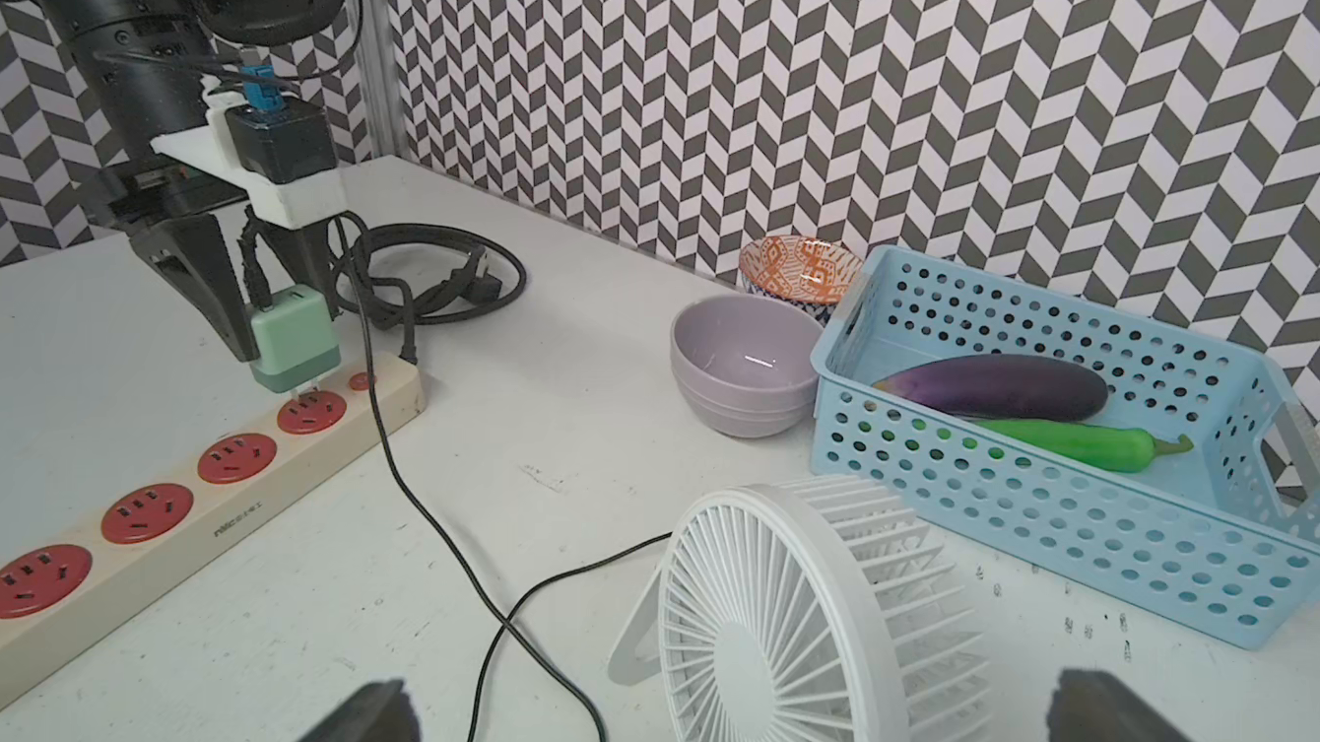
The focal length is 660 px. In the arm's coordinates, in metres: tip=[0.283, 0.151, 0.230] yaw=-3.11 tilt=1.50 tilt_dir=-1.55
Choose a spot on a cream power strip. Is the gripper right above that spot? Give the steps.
Cream power strip: pixel (241, 522)
Going straight down, the gripper lands: below the image
Gap right in the image: about -0.222 m
Gap up in the image: about 0.198 m
Image right, in the arm's axes = (cos(yaw), sin(yaw)) = (cos(-3.11), sin(-3.11)) = (-1.000, -0.032)
Image up, in the arm's axes = (-sin(yaw), cos(yaw)) = (0.032, -1.000)
Move = gap right * image right + gap up * image up = -0.222 * (-1.000, -0.032) + 0.198 * (0.032, -1.000) = (0.228, -0.191) m
Goal = tip + move = (0.283, 0.151) + (0.228, -0.191) = (0.511, -0.040) m
Length of the move = sqrt(0.228^2 + (-0.191)^2) = 0.297 m
Lined up (within 0.02 m)? 0.297 >= 0.02, so no
